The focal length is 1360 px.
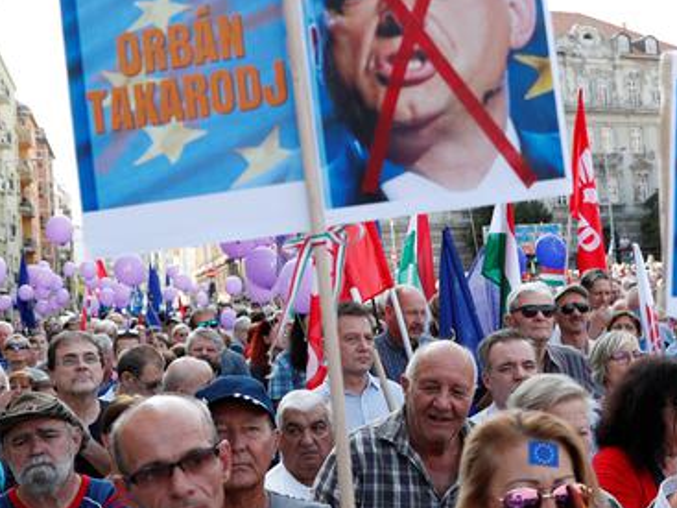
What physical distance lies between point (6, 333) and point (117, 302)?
62.6 feet

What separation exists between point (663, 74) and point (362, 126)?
0.79m

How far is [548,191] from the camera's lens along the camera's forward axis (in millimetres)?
3377

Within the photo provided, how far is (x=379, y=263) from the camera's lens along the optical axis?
9625mm

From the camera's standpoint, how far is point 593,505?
3181 mm

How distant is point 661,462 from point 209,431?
7.72 ft

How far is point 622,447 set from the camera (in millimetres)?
5250

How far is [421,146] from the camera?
3413mm

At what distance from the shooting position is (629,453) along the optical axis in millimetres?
5217

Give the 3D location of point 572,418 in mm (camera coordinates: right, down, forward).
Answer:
(812, 570, 4659)

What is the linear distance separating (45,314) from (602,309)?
70.5ft

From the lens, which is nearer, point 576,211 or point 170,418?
point 170,418

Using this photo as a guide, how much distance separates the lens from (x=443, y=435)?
16.2 ft

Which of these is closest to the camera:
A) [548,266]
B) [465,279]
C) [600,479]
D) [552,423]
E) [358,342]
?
[552,423]

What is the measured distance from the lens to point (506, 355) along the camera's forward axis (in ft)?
20.8

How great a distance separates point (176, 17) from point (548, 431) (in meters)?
1.39

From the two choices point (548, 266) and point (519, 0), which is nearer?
point (519, 0)

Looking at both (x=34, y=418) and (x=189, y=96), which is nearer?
(x=189, y=96)

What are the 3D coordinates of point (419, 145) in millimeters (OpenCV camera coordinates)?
(204, -274, 3413)

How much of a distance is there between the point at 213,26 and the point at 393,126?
0.52 meters

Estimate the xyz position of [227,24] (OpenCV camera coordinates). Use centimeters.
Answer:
(-28, -57, 343)

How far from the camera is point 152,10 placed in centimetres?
347

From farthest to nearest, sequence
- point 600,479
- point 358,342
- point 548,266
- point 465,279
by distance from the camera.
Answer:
point 548,266 → point 465,279 → point 358,342 → point 600,479
